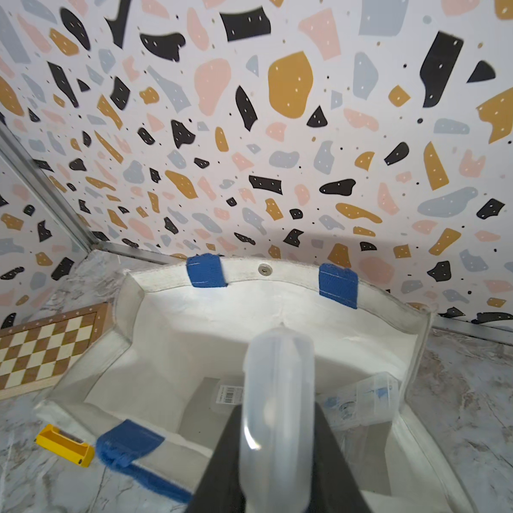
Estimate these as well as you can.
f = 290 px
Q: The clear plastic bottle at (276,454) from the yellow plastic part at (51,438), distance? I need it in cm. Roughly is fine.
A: Straight line: 52 centimeters.
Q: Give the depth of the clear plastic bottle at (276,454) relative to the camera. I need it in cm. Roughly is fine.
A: I'd say 7 centimeters.
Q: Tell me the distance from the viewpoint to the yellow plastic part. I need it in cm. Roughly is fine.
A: 42 centimeters or so.
